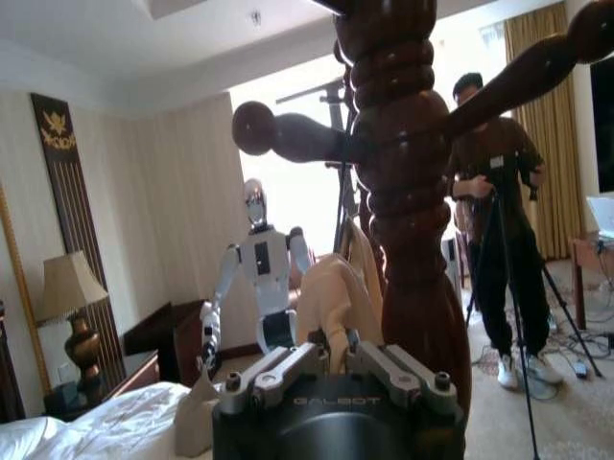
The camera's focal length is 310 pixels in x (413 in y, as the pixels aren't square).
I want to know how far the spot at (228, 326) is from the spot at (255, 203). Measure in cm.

221

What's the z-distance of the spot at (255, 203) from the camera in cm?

184

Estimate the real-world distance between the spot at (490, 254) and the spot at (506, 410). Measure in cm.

79

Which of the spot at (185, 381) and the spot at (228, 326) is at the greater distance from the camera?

spot at (228, 326)

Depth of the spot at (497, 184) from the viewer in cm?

189

